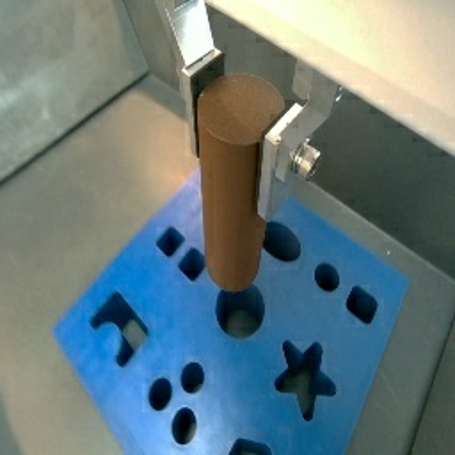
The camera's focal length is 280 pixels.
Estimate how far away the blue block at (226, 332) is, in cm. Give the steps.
True span ≈ 24.6 cm
Edge pixels: (94, 282), (368, 386)
Apparent span = sqrt((368 - 94)^2 + (386 - 282)^2) = 293 px
Distance from the camera = focal length * true span / apparent span = 280 * 24.6 / 293 = 23.5 cm
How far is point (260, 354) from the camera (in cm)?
22.5
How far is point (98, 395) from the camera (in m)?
0.22
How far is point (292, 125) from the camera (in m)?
0.11
